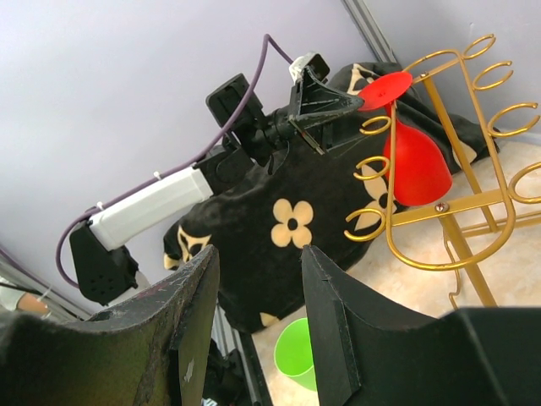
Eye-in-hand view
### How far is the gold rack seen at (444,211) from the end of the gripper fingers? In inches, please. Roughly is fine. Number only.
6

